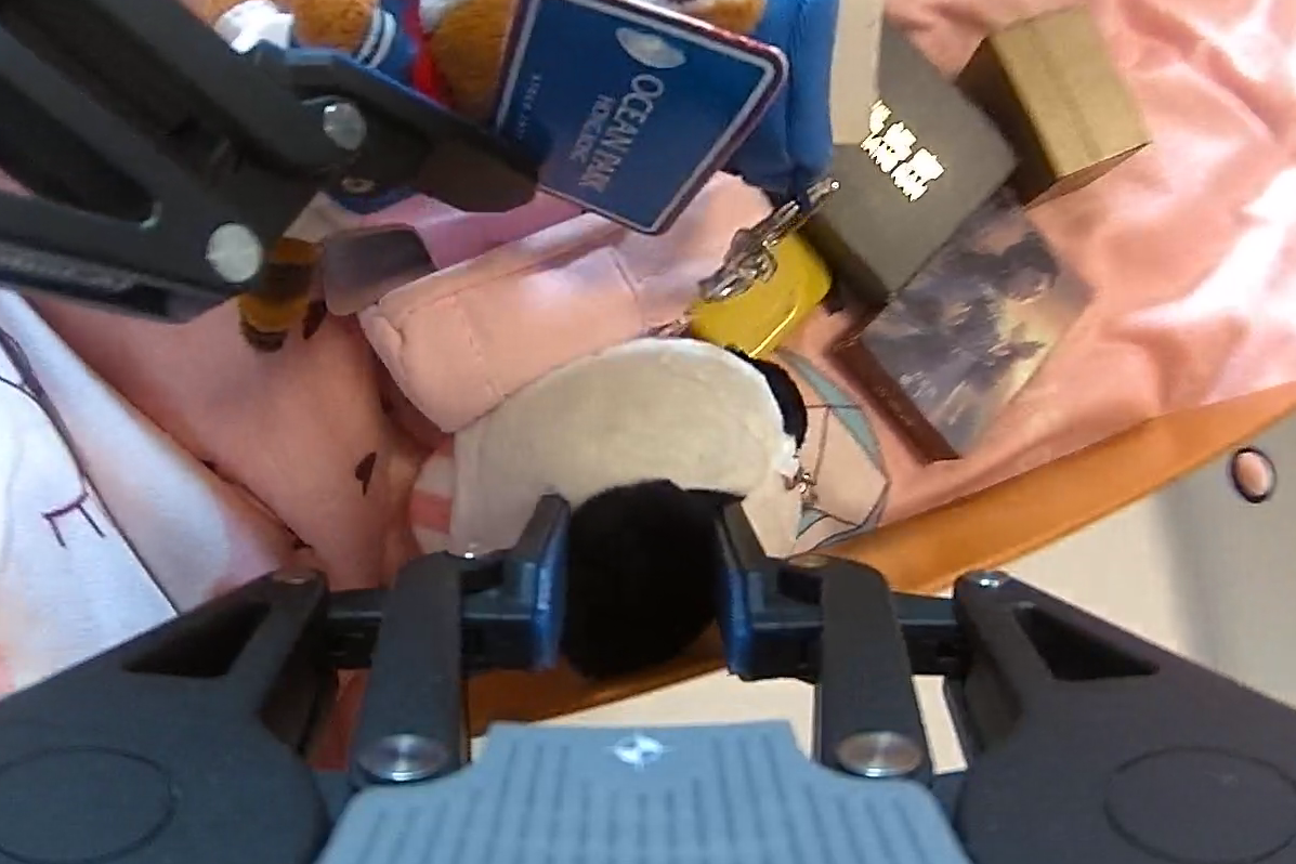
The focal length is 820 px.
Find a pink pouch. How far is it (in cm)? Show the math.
Location: (485, 326)
Edges: (546, 230), (605, 346)
Span in pixels = sqrt((605 - 546)^2 + (346 - 230)^2) = 130 px
True span ≈ 2.9 cm
Depth = focal length * true span / span in pixels = 820 * 2.9 / 130 = 18.3 cm
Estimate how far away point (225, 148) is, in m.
0.090
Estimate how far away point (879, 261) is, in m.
0.261
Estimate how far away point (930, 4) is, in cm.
28.5
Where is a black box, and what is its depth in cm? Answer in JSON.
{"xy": [930, 159], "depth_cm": 26.1}
